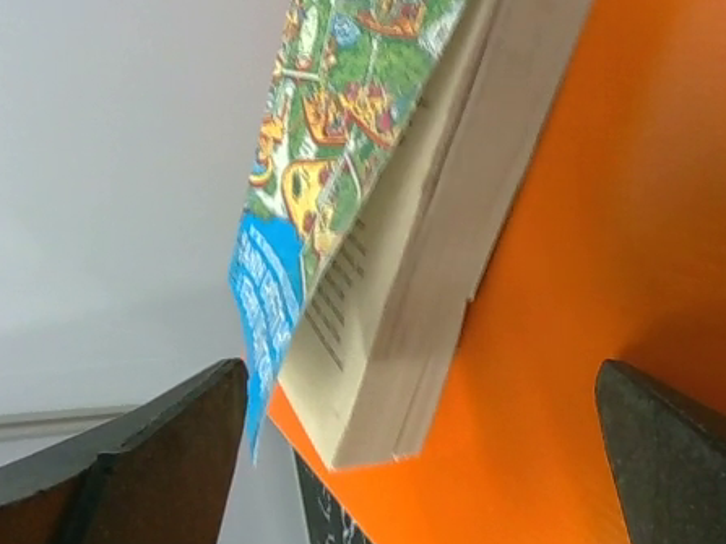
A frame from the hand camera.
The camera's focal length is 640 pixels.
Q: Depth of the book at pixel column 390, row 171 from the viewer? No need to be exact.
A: 176 mm
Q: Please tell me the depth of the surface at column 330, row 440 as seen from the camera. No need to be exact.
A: 194 mm
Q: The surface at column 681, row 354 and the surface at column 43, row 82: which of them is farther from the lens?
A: the surface at column 43, row 82
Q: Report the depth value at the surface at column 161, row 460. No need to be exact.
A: 104 mm
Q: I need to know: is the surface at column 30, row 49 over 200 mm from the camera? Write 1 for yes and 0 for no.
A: 1
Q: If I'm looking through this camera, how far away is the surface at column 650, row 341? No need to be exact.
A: 134 mm
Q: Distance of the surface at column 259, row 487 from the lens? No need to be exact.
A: 1068 mm
